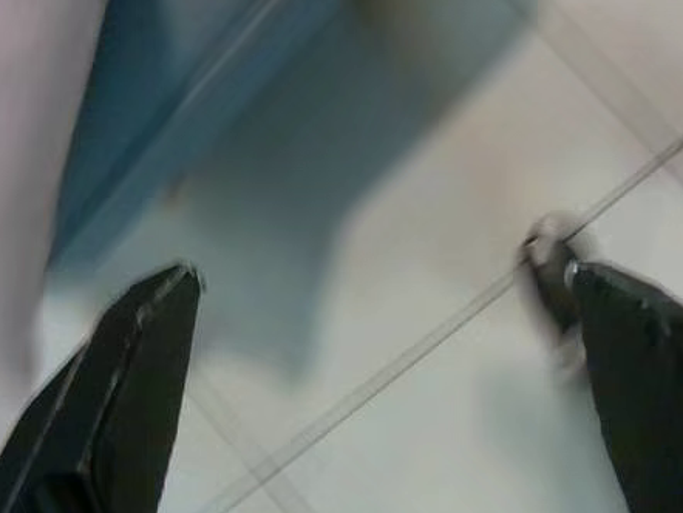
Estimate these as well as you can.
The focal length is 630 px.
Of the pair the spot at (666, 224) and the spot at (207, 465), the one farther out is the spot at (207, 465).
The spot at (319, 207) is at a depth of 31.5 inches.
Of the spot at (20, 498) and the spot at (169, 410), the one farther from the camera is the spot at (169, 410).
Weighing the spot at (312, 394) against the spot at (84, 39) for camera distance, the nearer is the spot at (84, 39).
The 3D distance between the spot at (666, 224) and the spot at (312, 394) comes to 17.5 inches.
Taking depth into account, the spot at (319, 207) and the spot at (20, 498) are 29.1 inches apart.
